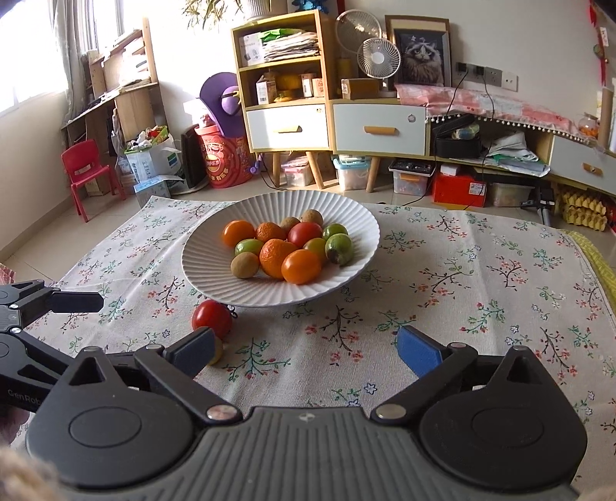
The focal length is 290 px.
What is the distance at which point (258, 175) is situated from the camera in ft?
4.80

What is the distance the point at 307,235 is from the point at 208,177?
1.36 m

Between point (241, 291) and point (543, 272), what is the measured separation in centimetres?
32.8

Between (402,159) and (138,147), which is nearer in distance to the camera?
(402,159)

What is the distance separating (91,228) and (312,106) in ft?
4.50

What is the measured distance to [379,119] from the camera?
0.95m

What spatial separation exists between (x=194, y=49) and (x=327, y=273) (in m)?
1.66

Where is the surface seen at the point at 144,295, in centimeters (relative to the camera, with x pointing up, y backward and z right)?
(-3.9, -29.9, -19.0)

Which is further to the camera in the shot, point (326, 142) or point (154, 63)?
point (154, 63)

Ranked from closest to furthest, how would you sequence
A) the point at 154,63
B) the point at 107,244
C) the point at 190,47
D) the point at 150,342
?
the point at 150,342
the point at 107,244
the point at 190,47
the point at 154,63

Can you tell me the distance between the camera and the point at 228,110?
45.70 inches

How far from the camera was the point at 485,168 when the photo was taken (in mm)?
897

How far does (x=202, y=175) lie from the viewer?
144.4cm

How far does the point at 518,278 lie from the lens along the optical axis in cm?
24.5

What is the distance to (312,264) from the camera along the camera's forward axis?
0.25m

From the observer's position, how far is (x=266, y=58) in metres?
0.93

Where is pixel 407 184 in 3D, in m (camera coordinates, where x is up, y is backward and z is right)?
(0.322, -1.101, 0.418)

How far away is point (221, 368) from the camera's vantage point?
0.710 ft

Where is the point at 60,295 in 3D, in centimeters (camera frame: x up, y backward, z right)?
(-2.8, -17.1, -20.3)

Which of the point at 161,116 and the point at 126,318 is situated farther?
the point at 161,116

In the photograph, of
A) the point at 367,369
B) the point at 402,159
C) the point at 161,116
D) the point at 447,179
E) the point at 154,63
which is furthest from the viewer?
the point at 161,116

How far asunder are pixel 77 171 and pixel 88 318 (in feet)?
6.28

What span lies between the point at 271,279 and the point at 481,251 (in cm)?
23.8
